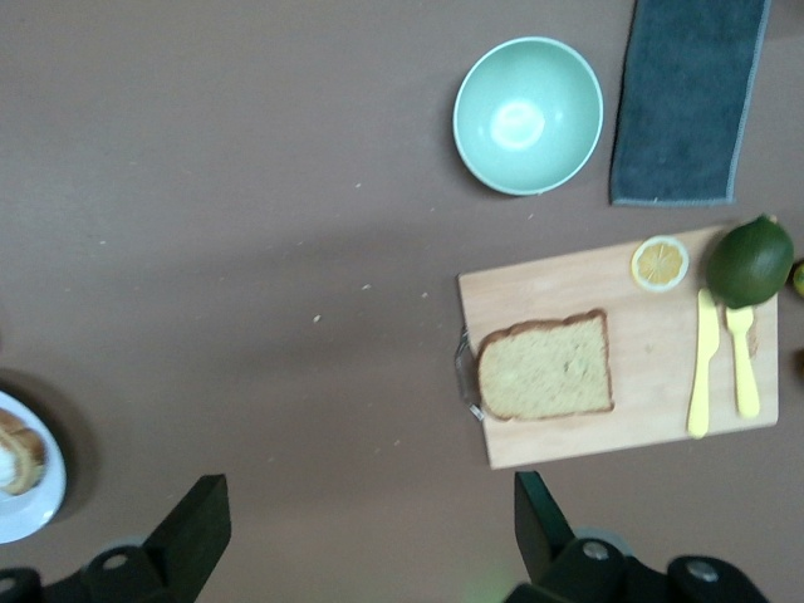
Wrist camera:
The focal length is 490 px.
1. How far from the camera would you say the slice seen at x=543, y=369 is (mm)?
521
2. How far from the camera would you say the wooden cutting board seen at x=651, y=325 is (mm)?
524
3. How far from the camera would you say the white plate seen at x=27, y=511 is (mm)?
589
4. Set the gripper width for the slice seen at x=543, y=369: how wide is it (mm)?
139
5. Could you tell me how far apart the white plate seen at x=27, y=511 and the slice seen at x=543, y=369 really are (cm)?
64.0
